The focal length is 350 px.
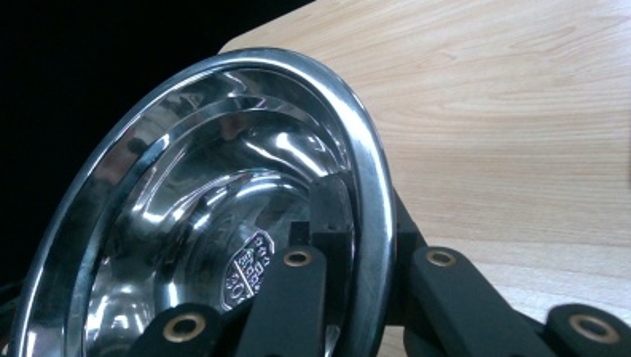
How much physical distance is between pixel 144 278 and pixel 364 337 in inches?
5.91

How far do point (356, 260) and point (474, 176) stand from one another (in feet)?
0.478

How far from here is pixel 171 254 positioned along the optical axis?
0.607ft

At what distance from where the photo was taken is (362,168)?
0.281ft

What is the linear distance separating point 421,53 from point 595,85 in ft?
0.447

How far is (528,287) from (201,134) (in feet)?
0.566

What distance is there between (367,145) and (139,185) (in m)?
0.147

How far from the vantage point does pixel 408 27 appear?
1.079 ft

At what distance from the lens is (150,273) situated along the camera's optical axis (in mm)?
182

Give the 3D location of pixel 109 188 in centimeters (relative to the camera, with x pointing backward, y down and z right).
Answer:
(-18.1, 0.5, -10.8)

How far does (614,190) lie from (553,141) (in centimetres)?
3.9

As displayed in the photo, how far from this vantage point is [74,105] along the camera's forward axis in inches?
28.52

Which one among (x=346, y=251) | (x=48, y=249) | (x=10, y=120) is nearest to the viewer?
(x=346, y=251)

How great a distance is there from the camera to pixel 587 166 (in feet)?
0.539

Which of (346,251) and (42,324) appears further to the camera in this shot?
(42,324)

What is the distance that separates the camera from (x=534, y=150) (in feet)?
0.604

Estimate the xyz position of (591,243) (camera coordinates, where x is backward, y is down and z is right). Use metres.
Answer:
(-0.145, 0.028, 0.118)

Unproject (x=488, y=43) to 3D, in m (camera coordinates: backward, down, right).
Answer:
(-0.254, -0.099, 0.127)

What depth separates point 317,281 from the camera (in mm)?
64

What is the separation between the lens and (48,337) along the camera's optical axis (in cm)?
15.2

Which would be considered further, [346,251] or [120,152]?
[120,152]

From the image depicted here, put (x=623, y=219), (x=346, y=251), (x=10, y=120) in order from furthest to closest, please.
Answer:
(x=10, y=120)
(x=623, y=219)
(x=346, y=251)

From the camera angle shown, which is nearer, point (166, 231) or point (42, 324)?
point (42, 324)
